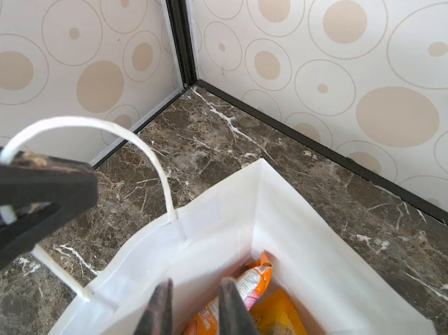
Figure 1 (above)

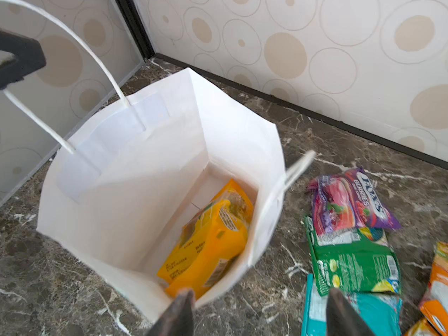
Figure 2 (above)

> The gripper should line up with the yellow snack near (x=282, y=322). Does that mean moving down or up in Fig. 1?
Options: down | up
down
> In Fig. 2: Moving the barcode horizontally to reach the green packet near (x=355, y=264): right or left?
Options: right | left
right
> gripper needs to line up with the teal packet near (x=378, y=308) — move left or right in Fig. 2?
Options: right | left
right
